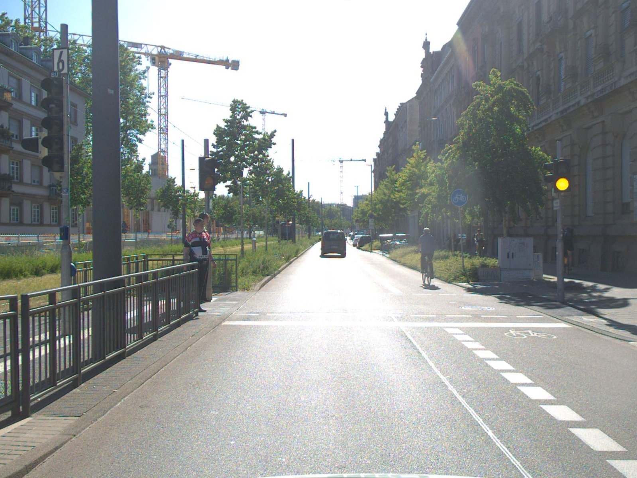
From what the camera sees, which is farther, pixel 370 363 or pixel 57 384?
pixel 370 363

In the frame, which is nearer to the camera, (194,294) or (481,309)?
(194,294)

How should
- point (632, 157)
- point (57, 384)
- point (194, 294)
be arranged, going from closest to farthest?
point (57, 384) → point (194, 294) → point (632, 157)

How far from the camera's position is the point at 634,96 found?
21315 millimetres

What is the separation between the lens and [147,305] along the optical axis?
8.76 m

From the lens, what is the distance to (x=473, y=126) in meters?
23.1

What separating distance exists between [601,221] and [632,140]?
364cm

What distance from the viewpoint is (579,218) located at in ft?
88.8

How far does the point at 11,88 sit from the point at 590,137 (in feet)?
146

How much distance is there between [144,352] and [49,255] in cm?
2225

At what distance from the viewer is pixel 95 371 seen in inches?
277

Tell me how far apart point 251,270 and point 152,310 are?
42.0 ft

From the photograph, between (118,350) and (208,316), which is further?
(208,316)

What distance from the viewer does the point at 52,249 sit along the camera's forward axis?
32.9 m

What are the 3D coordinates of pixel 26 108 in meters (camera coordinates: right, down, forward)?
(-23.98, -10.25, 53.73)

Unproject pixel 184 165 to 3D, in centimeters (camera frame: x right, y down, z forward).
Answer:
(-1229, -641, 5957)

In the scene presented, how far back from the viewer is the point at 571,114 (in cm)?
2676

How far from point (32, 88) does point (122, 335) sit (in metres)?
53.7

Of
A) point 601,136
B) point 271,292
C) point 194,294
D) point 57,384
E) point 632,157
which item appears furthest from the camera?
point 601,136

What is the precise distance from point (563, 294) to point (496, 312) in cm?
418

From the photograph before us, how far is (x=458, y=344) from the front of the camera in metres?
9.07

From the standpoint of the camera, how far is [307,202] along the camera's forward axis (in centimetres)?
7403

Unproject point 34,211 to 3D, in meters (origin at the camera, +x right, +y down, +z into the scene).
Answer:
(-24.05, -2.25, 55.50)
